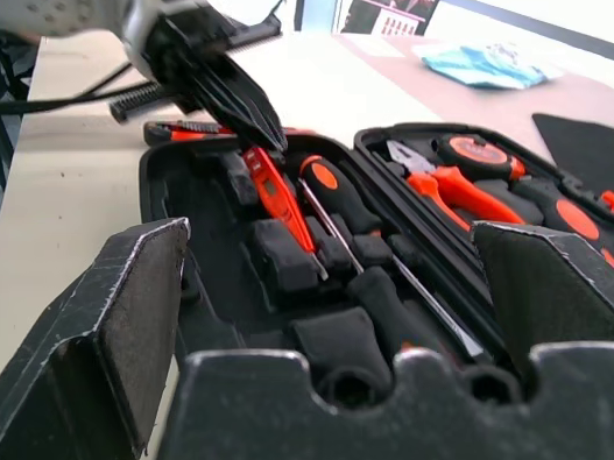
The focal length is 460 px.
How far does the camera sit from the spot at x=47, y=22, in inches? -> approx. 11.6 in
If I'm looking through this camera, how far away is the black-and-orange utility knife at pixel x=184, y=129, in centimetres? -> approx. 33.4 cm
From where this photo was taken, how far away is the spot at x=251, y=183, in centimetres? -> approx. 28.5 cm
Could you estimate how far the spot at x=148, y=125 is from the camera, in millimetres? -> approx. 336 mm
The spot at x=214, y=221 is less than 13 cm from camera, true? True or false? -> false
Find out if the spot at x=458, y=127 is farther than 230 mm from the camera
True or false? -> true
